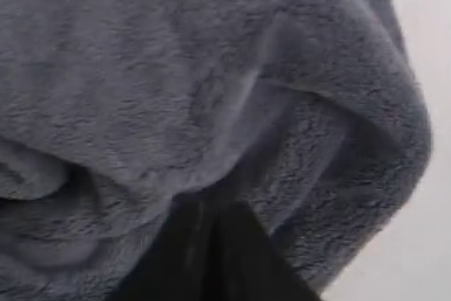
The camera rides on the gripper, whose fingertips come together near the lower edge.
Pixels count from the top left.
The left/right displacement of the towel near (60, 14) relative to the tool tip is 1.6 in left.
Only counting the approach direction, the towel near (60, 14) is forward of the fingertip plane by 3.1 in.
In image space, the end effector points at the towel near (60, 14) after moving up.
